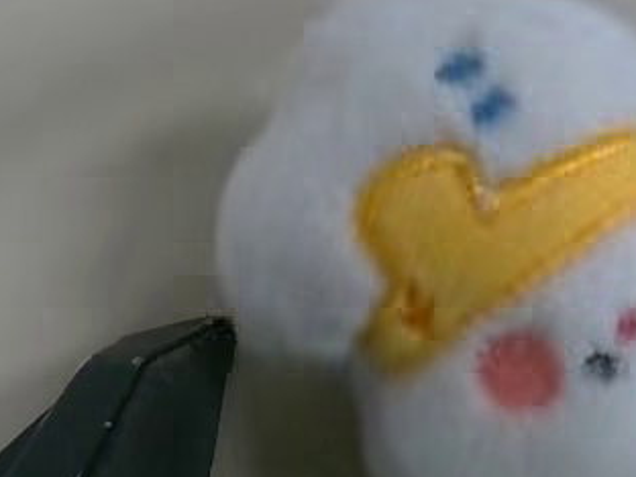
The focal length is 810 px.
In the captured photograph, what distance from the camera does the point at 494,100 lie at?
0.081 meters

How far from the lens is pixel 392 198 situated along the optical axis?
80mm

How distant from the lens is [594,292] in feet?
0.248

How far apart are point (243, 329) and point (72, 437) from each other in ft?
0.069

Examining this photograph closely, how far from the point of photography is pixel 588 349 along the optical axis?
0.245ft

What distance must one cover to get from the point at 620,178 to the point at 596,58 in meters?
0.014

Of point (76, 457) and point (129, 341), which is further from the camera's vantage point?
point (129, 341)

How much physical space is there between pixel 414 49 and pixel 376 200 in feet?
0.056

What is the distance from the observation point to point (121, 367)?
0.278 feet

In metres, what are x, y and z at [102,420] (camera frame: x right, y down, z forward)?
(-0.019, 0.016, 0.074)

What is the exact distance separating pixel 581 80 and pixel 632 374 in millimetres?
32

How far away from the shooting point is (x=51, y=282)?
108mm

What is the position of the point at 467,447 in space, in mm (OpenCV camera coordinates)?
(15, 20, 76)

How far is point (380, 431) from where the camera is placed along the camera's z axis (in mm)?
81

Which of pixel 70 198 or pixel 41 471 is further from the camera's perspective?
pixel 70 198

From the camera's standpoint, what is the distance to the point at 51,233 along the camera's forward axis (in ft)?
0.365

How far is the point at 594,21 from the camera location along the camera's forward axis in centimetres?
8.9

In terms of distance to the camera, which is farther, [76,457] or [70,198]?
[70,198]

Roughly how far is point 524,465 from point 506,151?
3.1 centimetres

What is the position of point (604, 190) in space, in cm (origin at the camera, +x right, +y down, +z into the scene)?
(2.9, -0.5, 7.9)

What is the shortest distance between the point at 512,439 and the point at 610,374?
0.011 metres
